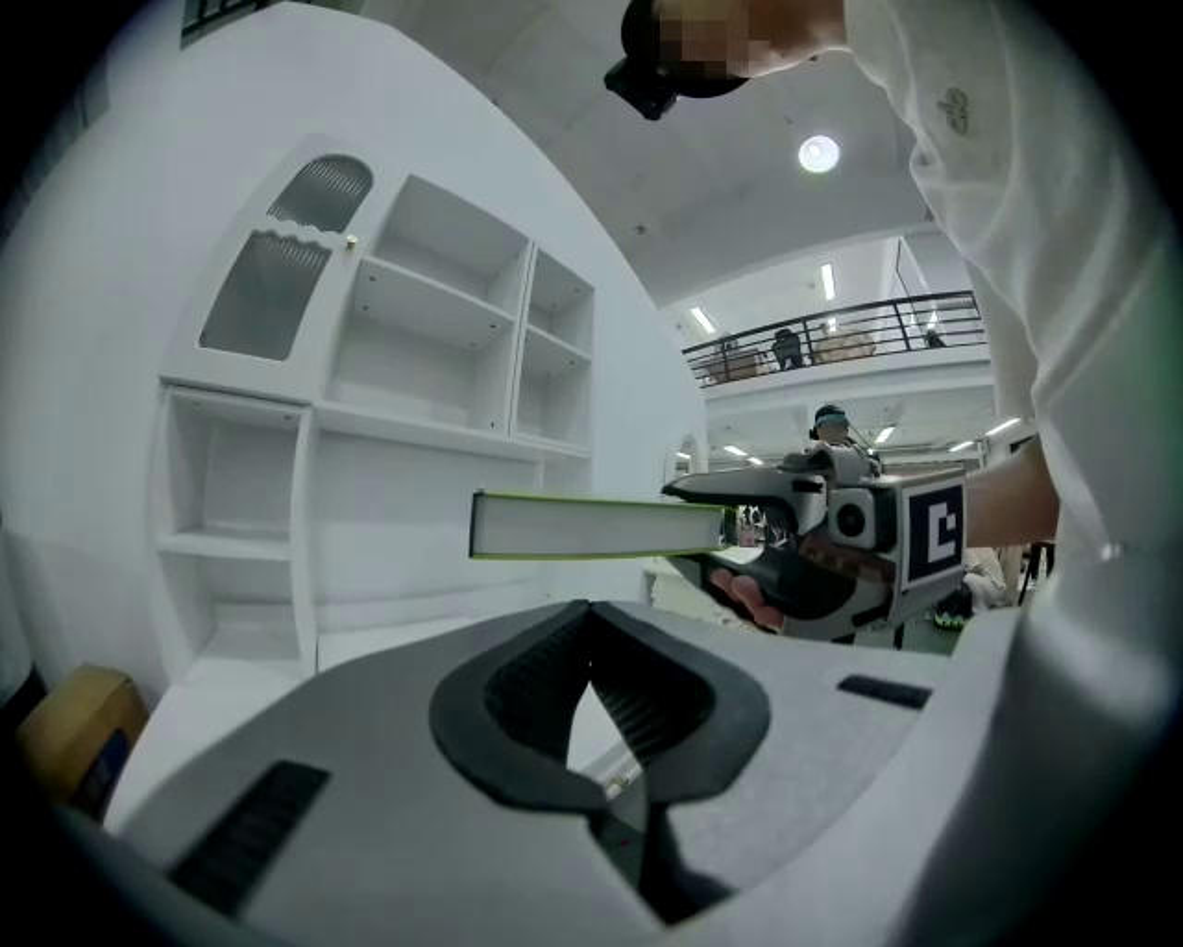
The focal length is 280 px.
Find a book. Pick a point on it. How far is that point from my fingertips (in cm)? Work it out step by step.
Where the fingertips would meet: at (610, 597), depth ≈ 11.0 cm
Book: at (594, 526), depth ≈ 13.6 cm
Ahead = object depth − fingertip depth = 13.6 − 11.0 = 2.6 cm
Right of the fingertips ≈ -0.7 cm
Down from the fingertips ≈ -2.5 cm
Straight-line distance = √(ahead² + right² + down²) = √(2.6² + (-0.7)² + (-2.5)²) = 3.7 cm
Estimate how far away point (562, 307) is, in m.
0.996
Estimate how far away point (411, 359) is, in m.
0.675
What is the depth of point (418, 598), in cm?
65.5
